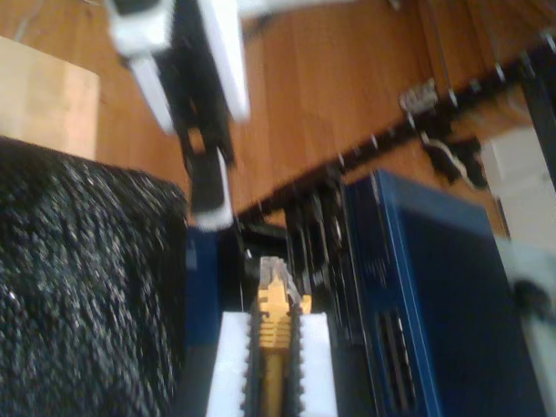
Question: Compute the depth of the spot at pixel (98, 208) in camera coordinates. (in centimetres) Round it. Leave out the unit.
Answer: 57

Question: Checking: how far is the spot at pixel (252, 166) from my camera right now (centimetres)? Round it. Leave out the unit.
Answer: 198

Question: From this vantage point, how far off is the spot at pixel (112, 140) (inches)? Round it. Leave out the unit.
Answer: 68

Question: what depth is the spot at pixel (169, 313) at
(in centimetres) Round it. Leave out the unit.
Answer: 59

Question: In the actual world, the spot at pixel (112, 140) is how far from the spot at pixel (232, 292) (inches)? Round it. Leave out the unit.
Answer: 46

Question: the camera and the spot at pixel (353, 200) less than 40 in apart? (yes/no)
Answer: Yes

